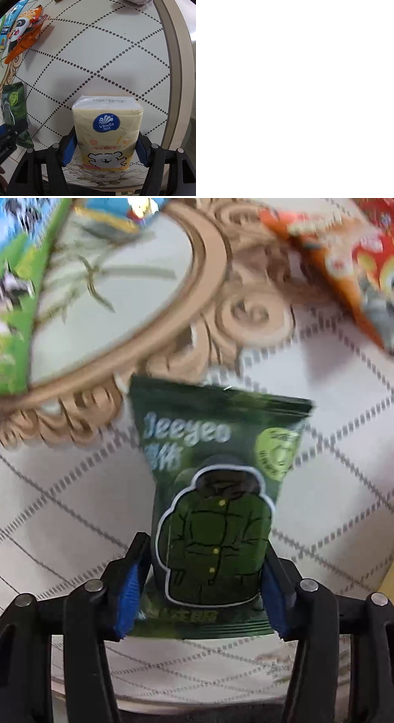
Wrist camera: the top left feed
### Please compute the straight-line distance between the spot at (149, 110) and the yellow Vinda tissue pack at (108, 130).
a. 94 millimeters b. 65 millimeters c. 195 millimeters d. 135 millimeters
b

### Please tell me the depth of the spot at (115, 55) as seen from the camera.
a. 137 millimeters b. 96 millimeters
b

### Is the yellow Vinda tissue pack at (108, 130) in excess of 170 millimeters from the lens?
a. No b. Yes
a

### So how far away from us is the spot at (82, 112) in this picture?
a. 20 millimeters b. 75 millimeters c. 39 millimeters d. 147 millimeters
b

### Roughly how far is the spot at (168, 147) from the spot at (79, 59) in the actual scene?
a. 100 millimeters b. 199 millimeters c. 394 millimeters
b

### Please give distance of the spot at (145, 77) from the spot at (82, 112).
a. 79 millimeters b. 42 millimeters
a

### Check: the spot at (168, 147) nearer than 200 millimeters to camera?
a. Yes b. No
a

